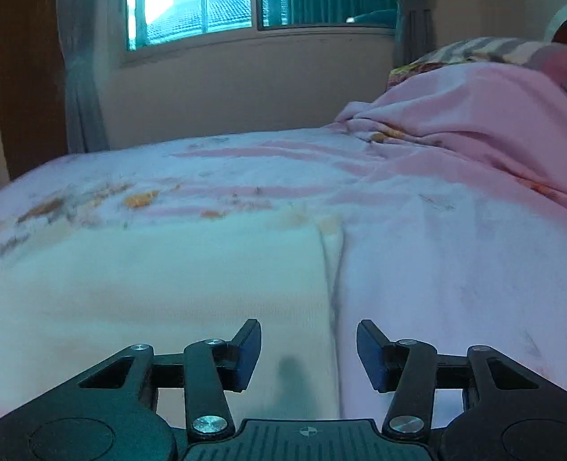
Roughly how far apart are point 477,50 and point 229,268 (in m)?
0.736

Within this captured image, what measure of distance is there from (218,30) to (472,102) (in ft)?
4.967

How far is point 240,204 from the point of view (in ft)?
1.404

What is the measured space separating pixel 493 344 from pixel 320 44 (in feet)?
5.466

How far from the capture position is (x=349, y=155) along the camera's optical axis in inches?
24.48

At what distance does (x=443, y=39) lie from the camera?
137.1cm

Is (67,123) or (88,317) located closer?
(88,317)

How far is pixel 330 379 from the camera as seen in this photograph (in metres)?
0.173

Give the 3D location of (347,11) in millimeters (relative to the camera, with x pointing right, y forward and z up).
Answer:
(329, 1556, 1227)

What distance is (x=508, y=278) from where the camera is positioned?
237mm

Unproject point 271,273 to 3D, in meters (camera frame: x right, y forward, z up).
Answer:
(-0.010, 0.278, -0.035)

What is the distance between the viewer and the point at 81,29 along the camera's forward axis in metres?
1.417

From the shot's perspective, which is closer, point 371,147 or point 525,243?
point 525,243

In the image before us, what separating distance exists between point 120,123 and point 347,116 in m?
1.443

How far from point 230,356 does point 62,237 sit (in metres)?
0.427

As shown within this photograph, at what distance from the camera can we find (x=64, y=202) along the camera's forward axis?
21.85 inches

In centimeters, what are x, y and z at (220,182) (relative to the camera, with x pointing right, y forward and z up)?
(-10.4, 54.0, 7.9)

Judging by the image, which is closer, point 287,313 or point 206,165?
point 287,313

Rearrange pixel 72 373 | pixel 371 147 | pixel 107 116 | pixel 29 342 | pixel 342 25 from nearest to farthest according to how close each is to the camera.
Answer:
pixel 72 373
pixel 29 342
pixel 371 147
pixel 342 25
pixel 107 116

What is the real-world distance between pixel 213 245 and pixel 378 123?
51.0 cm

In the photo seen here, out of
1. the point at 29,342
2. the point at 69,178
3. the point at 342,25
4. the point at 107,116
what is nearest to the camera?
the point at 29,342

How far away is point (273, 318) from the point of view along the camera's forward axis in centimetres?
22.6

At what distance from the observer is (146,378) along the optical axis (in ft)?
0.243
